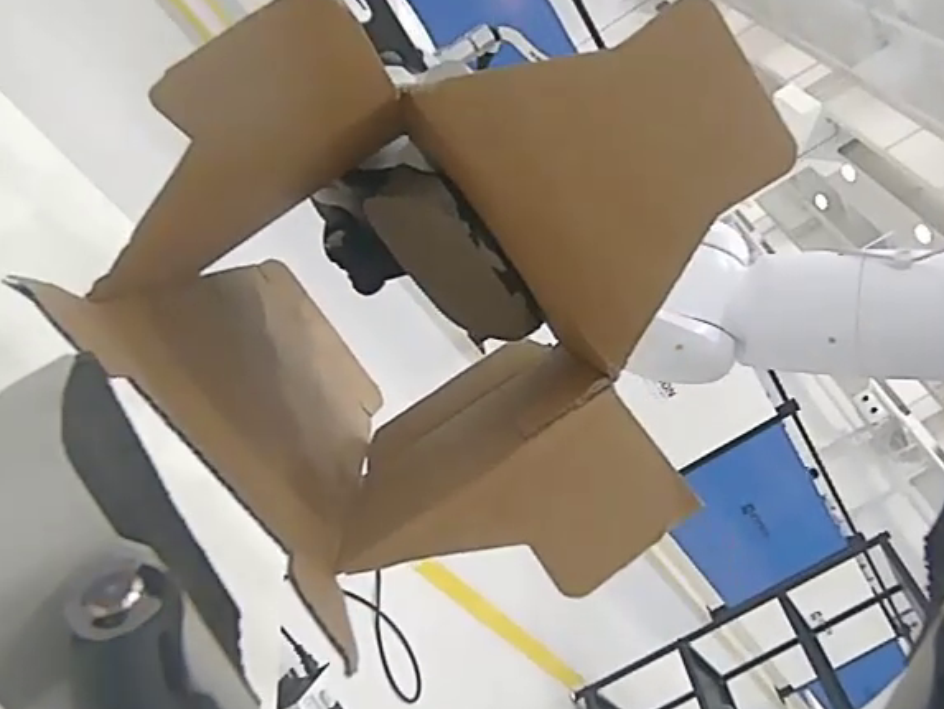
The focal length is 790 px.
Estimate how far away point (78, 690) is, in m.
0.072
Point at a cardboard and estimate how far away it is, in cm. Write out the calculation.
Pixel: (600, 164)
Endpoints: (219, 474), (727, 32)
Size in the image = √((727 - 219)² + (474 - 32)²) = 673 px
Actual size ≈ 13.1 cm
Distance from the camera = focal length × actual size / size in the image = 790 × 13.1 / 673 = 15.4 cm
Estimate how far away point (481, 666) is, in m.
2.071
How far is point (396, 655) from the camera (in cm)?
174.9
